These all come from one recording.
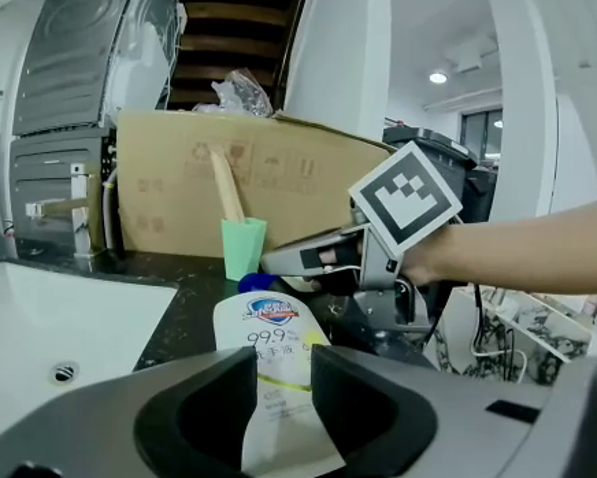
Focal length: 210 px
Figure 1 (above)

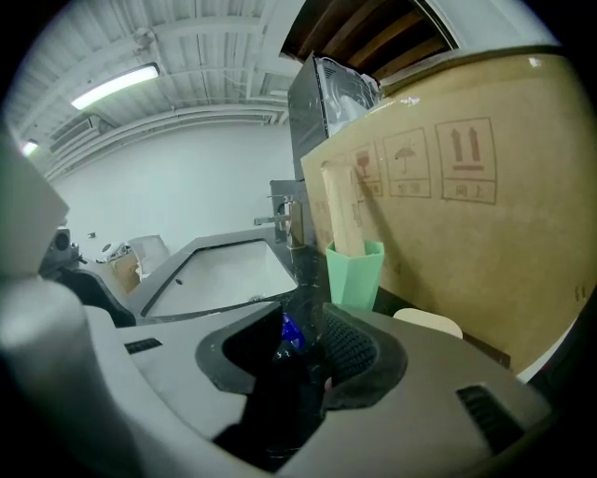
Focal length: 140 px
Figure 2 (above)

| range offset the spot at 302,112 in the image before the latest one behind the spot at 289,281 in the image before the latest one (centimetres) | 94.5 |
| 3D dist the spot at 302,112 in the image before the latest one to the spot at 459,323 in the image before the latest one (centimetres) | 140.5 |
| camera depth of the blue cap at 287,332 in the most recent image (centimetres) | 10.6 |
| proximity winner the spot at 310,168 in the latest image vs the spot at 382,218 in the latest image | spot at 382,218 in the latest image |
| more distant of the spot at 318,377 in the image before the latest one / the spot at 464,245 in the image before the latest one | spot at 464,245 in the image before the latest one |
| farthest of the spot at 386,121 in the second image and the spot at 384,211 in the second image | spot at 384,211 in the second image |
